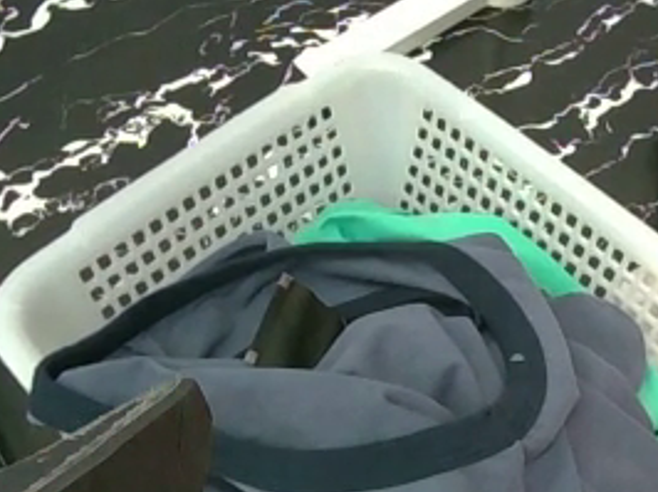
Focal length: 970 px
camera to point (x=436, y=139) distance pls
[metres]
0.548 metres
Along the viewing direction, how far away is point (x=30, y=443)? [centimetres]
54.6 centimetres
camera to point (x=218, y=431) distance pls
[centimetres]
38.0 centimetres
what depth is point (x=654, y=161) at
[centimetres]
63.2 centimetres
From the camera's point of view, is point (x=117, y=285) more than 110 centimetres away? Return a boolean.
False
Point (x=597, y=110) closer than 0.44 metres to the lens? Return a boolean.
False
